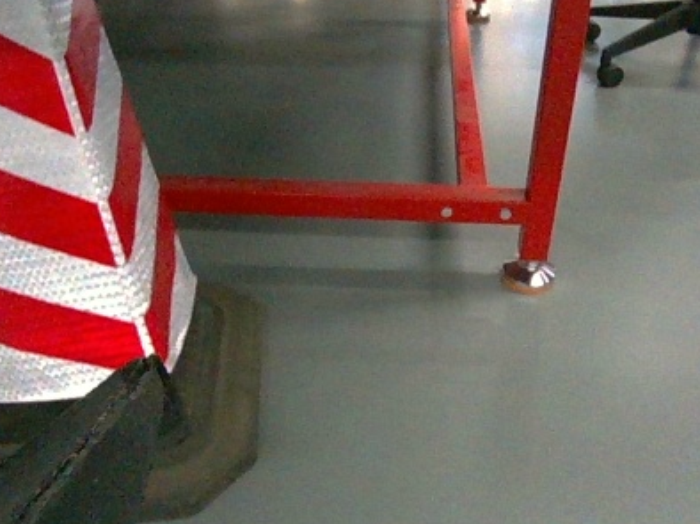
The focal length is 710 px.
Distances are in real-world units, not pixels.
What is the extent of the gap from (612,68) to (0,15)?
1423 mm

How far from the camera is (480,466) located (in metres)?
0.793

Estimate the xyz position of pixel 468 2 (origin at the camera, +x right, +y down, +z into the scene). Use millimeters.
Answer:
(376, -829, 2209)

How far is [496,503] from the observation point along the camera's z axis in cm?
75.6

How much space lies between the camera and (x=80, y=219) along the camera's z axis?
2.170ft

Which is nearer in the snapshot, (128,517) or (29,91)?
(128,517)

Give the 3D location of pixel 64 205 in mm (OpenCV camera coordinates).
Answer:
(-259, -52, 653)

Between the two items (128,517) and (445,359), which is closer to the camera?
(128,517)

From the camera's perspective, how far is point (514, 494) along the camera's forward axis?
76.6 centimetres

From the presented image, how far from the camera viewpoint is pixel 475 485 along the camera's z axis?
77.5cm

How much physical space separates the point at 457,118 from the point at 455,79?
177 millimetres

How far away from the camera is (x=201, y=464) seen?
77.4cm

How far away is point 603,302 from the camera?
3.314ft

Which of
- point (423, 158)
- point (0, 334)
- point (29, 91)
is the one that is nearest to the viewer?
point (29, 91)

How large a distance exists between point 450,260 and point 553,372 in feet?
0.868

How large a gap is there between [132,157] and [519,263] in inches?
22.56

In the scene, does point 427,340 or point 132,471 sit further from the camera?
point 427,340

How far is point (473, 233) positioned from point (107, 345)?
631 mm

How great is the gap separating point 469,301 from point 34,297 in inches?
22.64

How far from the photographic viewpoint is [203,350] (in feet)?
2.858

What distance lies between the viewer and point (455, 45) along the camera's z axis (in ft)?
4.903

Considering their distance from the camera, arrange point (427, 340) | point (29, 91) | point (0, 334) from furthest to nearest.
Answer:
1. point (427, 340)
2. point (0, 334)
3. point (29, 91)

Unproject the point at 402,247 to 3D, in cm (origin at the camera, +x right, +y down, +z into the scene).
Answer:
(8.3, -2.3, 113.3)
